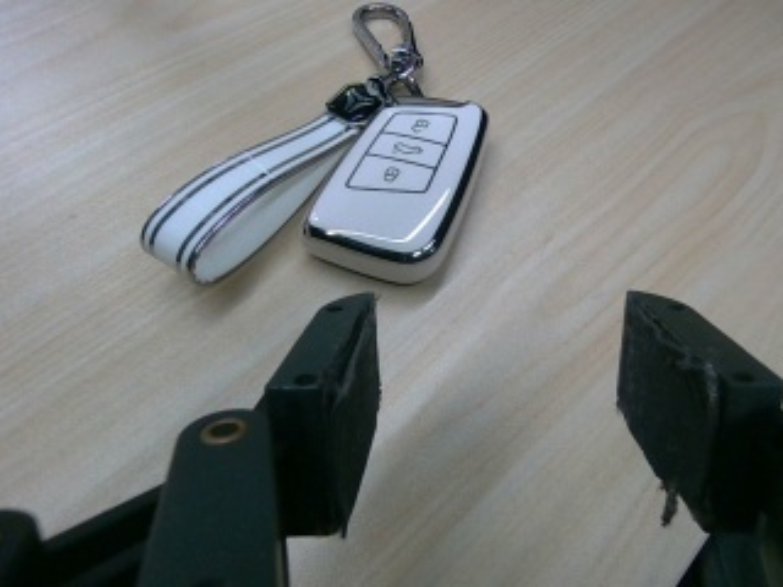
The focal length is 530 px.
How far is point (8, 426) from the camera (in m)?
0.13
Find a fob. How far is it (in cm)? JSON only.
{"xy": [385, 214], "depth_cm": 14.5}
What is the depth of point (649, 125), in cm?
19.7
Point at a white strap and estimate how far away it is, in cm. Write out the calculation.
Position in the image: (228, 211)
Opposite edges: (225, 162), (283, 221)
Size in the image = sqrt((283 - 225)**2 + (221 - 162)**2) = 83 px
Actual size ~ 2.2 cm
Depth = focal length * actual size / size in the image = 530 * 2.2 / 83 = 14.0 cm
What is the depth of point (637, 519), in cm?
12.6
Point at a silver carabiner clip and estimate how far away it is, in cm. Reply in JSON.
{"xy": [400, 62], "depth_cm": 19.6}
